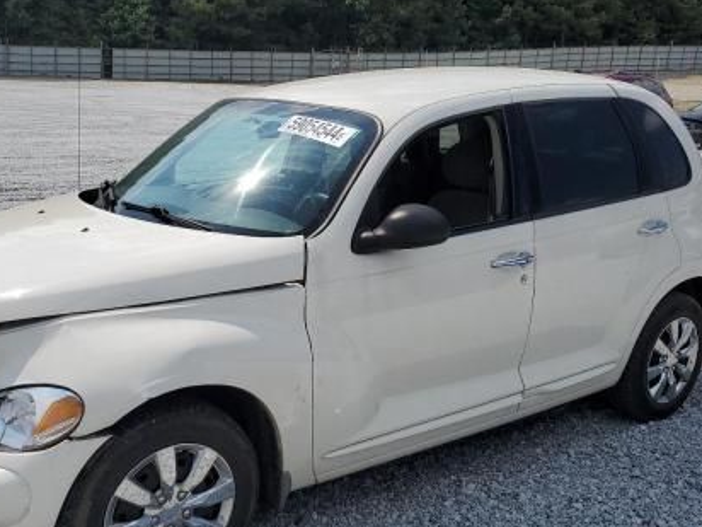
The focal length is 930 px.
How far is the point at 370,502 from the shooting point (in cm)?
412

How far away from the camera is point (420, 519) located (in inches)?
157

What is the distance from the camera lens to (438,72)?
15.9ft

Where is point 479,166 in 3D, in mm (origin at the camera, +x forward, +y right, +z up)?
(4287, 579, 436)

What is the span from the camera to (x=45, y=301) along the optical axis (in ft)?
10.1

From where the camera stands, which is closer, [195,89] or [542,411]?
[542,411]

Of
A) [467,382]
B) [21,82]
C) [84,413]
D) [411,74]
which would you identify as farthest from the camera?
[21,82]

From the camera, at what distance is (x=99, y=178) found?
44.6 ft

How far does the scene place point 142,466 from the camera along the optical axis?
3.11m

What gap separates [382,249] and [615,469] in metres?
1.84

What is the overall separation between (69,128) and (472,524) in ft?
62.2

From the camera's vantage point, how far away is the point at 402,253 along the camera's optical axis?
3.76 meters

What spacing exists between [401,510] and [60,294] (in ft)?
5.96

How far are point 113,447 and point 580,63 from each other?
256 ft

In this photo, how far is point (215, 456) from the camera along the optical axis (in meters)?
3.28

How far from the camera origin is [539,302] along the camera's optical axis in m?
4.29

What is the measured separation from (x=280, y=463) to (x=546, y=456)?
175cm

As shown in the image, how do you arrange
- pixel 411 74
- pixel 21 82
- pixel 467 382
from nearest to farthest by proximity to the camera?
pixel 467 382 < pixel 411 74 < pixel 21 82

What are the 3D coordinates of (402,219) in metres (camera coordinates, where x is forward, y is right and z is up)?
(3.60, 0.20, 0.17)

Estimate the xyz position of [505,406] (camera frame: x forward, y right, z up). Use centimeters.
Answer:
(425, 70, -65)

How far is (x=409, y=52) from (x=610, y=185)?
255ft
